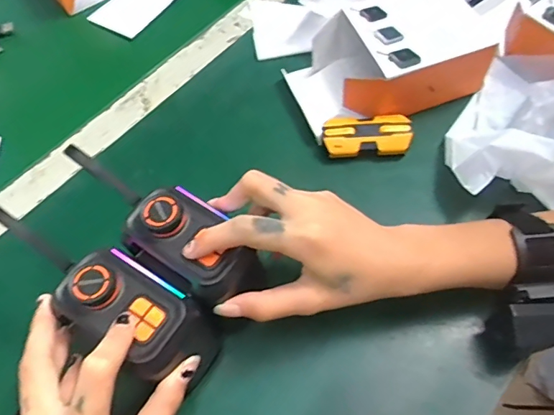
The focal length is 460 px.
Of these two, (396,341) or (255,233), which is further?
(396,341)

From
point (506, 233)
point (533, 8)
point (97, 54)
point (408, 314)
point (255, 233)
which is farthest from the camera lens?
point (97, 54)

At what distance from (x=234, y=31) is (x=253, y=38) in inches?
0.94

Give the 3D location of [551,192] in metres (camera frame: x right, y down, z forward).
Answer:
(0.225, -0.013, 0.370)

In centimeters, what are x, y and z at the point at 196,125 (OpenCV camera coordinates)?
(-8.0, -8.2, 46.7)

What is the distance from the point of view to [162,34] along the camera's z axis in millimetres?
678

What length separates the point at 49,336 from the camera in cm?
27.0

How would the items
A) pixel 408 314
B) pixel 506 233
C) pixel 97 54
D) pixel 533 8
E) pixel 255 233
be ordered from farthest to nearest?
pixel 97 54 > pixel 533 8 > pixel 408 314 > pixel 506 233 > pixel 255 233

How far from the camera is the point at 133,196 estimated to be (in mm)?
313

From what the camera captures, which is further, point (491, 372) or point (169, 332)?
point (491, 372)

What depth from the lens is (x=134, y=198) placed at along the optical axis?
313mm

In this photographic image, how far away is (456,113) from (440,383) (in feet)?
0.811

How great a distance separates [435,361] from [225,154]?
25.7 centimetres

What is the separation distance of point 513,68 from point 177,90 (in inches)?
13.23

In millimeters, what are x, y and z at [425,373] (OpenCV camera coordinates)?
(109, 122, 335)

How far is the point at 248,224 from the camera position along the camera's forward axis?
26.6cm

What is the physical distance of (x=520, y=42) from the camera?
456 mm

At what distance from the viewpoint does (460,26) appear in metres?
0.463

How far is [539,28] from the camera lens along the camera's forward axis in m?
0.419

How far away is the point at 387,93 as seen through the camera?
1.363 ft

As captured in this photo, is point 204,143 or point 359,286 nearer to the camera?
point 359,286

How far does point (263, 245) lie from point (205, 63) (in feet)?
0.984

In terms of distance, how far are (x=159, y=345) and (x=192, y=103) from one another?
0.287 m
